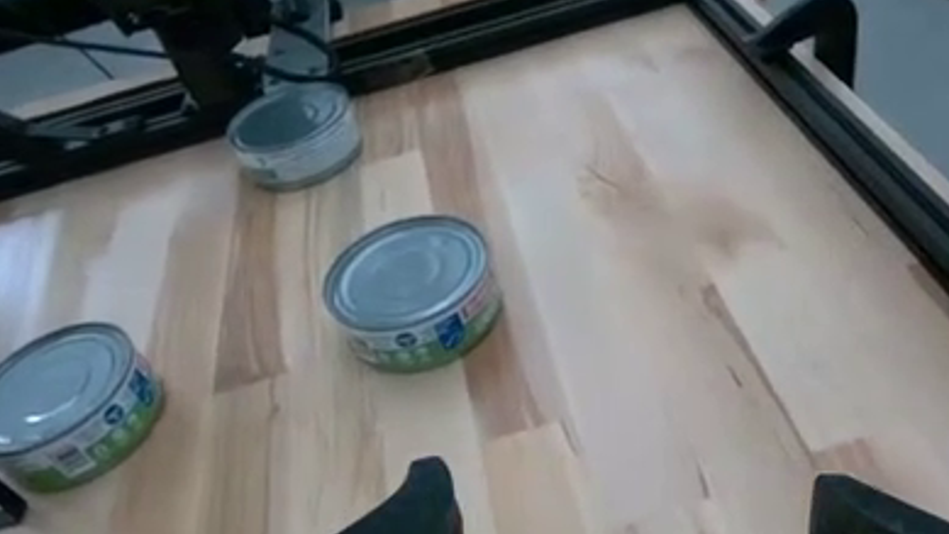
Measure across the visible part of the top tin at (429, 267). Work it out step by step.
Physical size ≈ 8.3 cm
Edge pixels: (326, 293), (487, 253)
Size in pixels = √((487 - 326)² + (293 - 253)²) = 166 px
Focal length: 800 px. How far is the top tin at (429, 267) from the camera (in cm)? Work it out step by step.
Distance = focal length · physical size / size in pixels = 800 · 8.3 / 166 = 40.0 cm
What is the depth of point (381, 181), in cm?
52.1
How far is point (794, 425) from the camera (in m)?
0.332
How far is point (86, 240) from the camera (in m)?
0.541
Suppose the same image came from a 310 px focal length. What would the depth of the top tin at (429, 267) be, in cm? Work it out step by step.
Distance = focal length · physical size / size in pixels = 310 · 8.3 / 166 = 15.5 cm
